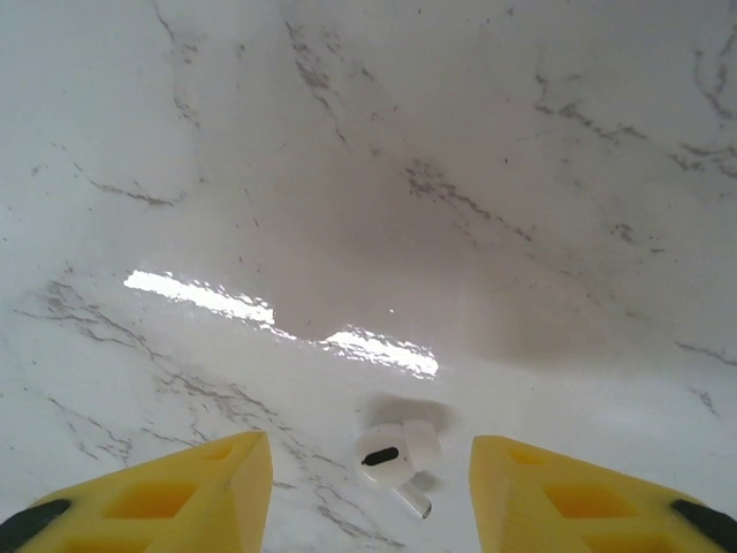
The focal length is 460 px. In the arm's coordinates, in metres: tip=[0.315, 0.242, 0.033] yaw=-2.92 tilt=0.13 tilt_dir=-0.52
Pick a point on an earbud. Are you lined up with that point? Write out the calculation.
Earbud: pixel (393, 452)
Where the gripper would land: (380, 384)
Gap right in the picture ≈ 0.004 m
Gap up in the picture ≈ -0.020 m
Picture right, in the arm's axes = (cos(yaw), sin(yaw)) = (cos(-2.92), sin(-2.92)) = (-0.976, -0.220)
Picture up, in the arm's axes = (-sin(yaw), cos(yaw)) = (0.220, -0.976)
Move = gap right * picture right + gap up * picture up = 0.004 * (-0.976, -0.220) + (-0.020) * (0.220, -0.976) = (-0.008, 0.019) m
Target = tip + move = (0.315, 0.242) + (-0.008, 0.019) = (0.307, 0.261) m
Distance to move = sqrt((-0.008)^2 + 0.019^2) = 0.021 m
Lined up (within 0.02 m)? 0.021 >= 0.02, so no
